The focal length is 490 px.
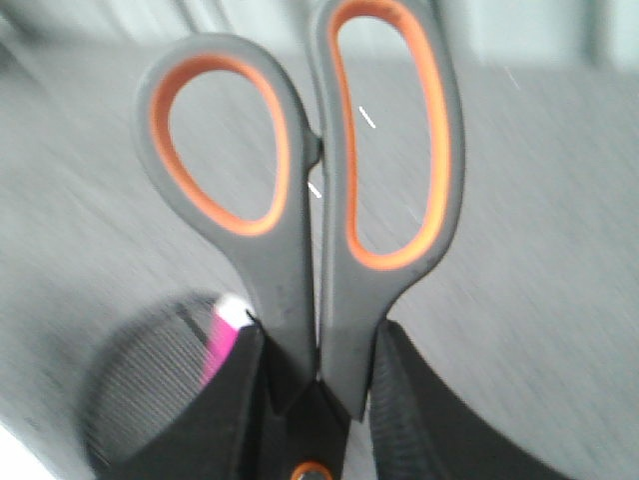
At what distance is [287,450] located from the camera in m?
0.108

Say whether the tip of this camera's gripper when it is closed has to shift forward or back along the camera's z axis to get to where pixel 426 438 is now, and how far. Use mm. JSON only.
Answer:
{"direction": "back", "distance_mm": 49}

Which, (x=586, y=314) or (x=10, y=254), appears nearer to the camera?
(x=586, y=314)

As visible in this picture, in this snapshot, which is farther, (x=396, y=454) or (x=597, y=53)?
(x=597, y=53)

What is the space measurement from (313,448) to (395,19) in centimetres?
9.9

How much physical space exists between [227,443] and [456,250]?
0.946 ft

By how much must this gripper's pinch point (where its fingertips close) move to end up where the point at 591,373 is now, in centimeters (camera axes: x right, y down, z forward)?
(14.0, 4.4, 14.2)

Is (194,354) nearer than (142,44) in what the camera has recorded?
Yes

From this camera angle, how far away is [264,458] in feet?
0.309

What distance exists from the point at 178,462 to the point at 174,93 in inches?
2.88

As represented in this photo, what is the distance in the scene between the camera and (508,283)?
0.309 m

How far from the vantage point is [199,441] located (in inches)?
2.72

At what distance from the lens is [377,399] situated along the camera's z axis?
10.0 cm

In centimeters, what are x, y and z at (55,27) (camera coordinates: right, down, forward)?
(-44.6, -33.6, 82.2)

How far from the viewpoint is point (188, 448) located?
2.66 inches

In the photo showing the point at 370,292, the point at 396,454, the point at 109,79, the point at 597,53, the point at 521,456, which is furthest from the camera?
the point at 109,79

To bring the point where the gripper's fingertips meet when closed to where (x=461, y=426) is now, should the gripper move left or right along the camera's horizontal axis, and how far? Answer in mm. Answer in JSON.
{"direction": "right", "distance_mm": 20}

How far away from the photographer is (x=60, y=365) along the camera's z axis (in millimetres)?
355

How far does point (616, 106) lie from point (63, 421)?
0.465 m

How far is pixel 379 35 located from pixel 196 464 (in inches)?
21.19

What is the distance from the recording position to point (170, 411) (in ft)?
1.002

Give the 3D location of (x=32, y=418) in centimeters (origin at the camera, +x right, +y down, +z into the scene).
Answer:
(-19.4, 12.6, 32.9)

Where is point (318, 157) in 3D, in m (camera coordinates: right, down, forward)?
(-0.001, -0.016, 0.108)

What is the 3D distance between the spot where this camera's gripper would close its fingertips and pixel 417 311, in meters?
0.204

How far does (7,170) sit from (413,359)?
63.6 centimetres

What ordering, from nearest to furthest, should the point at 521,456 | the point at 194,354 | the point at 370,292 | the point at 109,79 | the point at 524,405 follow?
the point at 521,456 < the point at 370,292 < the point at 524,405 < the point at 194,354 < the point at 109,79

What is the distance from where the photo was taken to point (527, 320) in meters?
0.289
